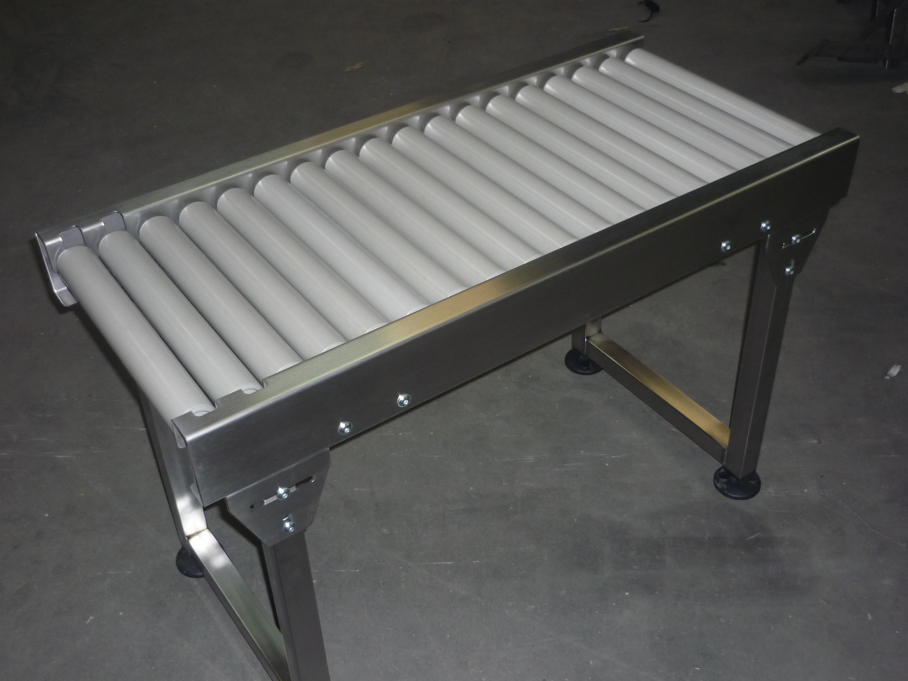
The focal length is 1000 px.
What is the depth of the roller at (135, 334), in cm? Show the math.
Edge pixels: (66, 250), (195, 414)
True size ≈ 24.0 cm
Apparent size = √((195 - 66)² + (414 - 250)²) = 209 px
Distance from the camera = focal length · true size / apparent size = 1000 · 24.0 / 209 = 114.8 cm
